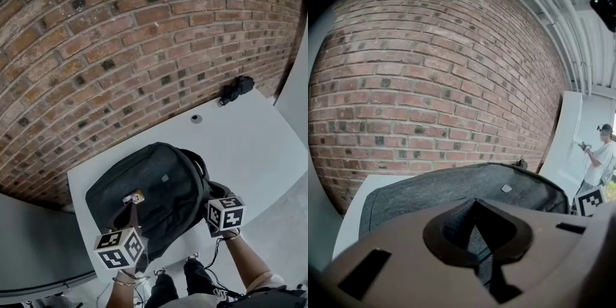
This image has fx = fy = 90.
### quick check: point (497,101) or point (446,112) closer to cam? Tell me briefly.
Out of point (497,101) and point (446,112), closest to the camera is point (446,112).

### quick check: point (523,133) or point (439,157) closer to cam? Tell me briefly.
Out of point (523,133) and point (439,157), closest to the camera is point (439,157).

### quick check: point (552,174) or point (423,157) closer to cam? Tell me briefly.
Out of point (552,174) and point (423,157), closest to the camera is point (423,157).

